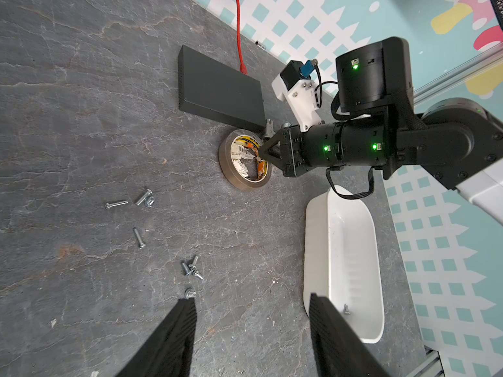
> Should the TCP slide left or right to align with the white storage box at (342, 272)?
right
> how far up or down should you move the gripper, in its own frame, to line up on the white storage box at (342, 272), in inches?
10.4 in down
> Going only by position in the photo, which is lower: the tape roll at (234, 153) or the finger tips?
the finger tips
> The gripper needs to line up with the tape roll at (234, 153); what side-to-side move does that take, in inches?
0.9 in left
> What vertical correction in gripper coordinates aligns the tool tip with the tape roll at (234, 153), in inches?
1.1 in down
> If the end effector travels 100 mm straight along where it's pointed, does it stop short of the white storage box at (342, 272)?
yes
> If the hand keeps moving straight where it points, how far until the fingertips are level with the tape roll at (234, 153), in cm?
approx. 29.1 cm
